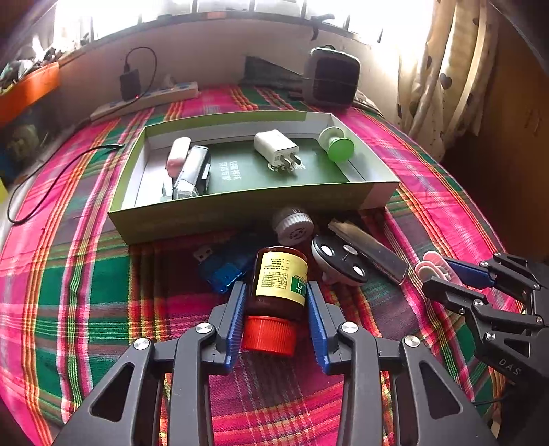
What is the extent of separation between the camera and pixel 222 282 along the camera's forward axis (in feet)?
0.391

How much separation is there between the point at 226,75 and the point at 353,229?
51.3 centimetres

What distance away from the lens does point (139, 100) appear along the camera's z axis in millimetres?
308

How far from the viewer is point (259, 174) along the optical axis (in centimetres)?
19.9

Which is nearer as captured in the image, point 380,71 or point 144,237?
point 144,237

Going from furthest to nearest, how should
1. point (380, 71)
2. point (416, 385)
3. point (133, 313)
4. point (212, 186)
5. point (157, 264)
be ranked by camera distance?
1. point (380, 71)
2. point (212, 186)
3. point (157, 264)
4. point (133, 313)
5. point (416, 385)

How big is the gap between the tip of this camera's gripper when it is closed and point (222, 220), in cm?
5.9

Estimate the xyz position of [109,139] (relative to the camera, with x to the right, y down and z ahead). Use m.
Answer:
(-0.264, -0.151, 0.239)

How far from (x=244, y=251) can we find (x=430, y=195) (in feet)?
0.856

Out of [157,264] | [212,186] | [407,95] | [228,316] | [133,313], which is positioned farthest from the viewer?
[407,95]

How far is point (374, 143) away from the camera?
29.5 cm

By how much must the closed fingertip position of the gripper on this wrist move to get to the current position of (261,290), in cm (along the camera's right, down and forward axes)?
(-0.6, -0.7, -2.9)

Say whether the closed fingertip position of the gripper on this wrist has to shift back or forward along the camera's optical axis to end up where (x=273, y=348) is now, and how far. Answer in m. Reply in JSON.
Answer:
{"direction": "back", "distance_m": 0.042}

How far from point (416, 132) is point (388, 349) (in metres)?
0.632

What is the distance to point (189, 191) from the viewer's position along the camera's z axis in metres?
0.138

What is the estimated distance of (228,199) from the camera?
0.132m

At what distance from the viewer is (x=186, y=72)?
0.378 meters

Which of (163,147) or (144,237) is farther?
(163,147)

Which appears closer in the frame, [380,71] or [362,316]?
[362,316]

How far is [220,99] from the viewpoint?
0.355 meters

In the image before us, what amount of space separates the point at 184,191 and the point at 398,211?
8.08 inches

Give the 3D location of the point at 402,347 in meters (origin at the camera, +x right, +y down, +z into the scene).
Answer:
(0.050, 0.044, 0.062)

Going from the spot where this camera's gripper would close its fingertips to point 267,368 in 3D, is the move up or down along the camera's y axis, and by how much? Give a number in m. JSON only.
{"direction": "down", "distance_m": 0.041}

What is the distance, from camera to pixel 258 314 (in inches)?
3.84

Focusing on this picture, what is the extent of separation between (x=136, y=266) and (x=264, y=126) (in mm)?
211

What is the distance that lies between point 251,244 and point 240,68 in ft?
1.694

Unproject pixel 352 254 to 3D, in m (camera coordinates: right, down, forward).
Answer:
(0.055, 0.015, 0.141)
